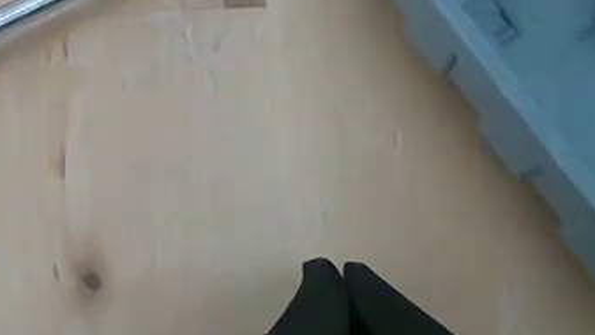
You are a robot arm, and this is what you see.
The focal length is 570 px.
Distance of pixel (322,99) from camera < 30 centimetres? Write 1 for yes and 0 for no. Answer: 1
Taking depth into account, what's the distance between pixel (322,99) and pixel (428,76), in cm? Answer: 2.5 centimetres.
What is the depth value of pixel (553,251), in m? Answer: 0.117 metres.
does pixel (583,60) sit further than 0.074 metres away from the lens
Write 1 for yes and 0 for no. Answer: 1
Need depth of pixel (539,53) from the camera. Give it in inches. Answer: 4.8 inches.
